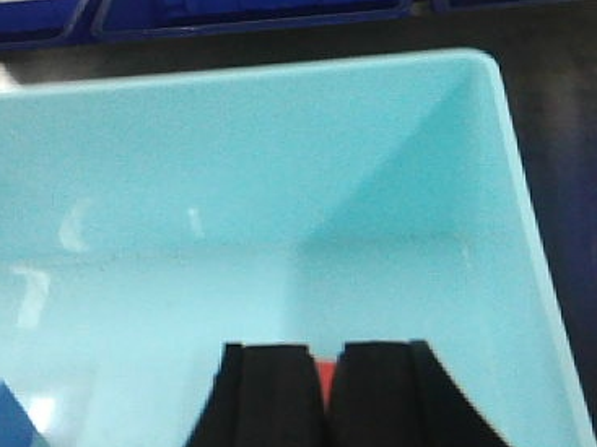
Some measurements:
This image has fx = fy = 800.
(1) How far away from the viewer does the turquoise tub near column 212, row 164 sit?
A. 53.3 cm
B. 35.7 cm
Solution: B
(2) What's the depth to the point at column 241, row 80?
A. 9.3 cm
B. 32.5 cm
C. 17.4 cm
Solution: B
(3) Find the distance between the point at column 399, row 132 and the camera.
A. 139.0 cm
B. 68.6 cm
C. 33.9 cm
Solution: C
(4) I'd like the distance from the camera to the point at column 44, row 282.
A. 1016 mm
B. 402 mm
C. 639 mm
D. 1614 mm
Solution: B
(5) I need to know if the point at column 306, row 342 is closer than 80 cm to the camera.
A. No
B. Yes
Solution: B
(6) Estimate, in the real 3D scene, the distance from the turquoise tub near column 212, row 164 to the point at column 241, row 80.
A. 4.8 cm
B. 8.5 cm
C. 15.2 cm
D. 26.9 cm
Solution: A
